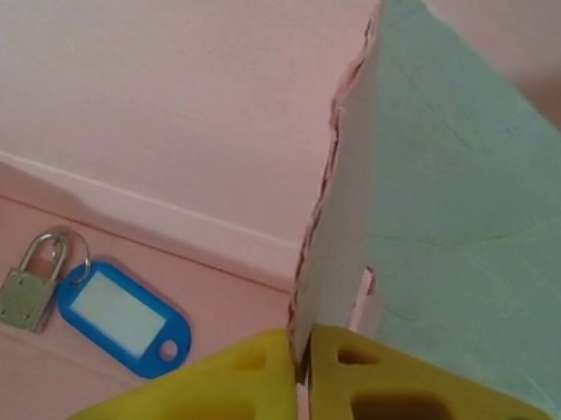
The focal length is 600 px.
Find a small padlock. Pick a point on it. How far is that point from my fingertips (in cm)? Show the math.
Where the fingertips would meet: at (302, 362), depth ≈ 9.3 cm
Small padlock: at (22, 301), depth ≈ 19.8 cm
Forward = object depth − fingertip depth = 19.8 − 9.3 = 10.5 cm
Right of the fingertips ≈ -9.1 cm
Down from the fingertips ≈ 2.0 cm
Straight-line distance = √(forward² + right² + down²) = √(10.5² + (-9.1)² + 2.0²) = 14.0 cm
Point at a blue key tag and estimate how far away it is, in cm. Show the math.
Position in the image: (104, 302)
Opposite edges: (103, 348), (147, 288)
Size in pixels = √((147 − 103)² + (348 − 288)²) = 74 px
True size ≈ 2.2 cm
Distance from the camera = focal length × true size ÷ size in pixels = 600 × 2.2 ÷ 74 = 17.8 cm
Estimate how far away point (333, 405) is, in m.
0.067
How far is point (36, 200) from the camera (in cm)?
20.4
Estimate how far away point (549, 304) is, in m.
0.184
